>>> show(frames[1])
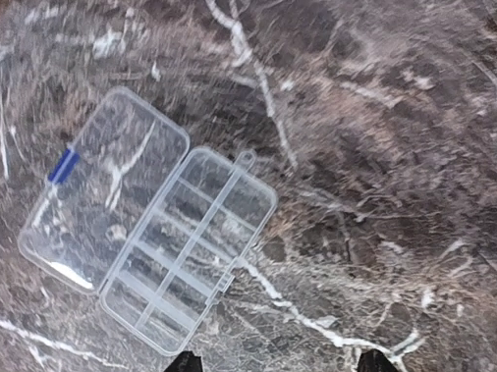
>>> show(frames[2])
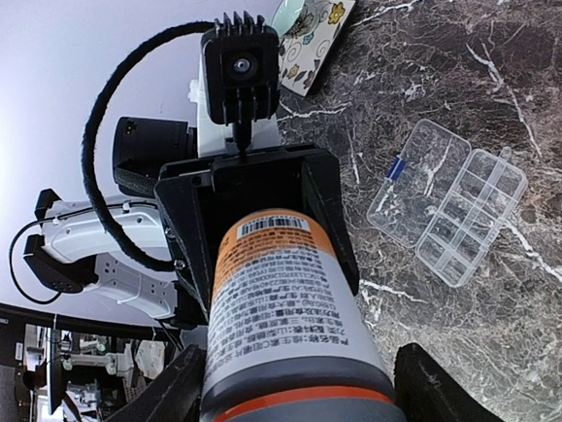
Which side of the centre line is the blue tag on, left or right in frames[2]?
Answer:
right
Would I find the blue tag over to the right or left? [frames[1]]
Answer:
left
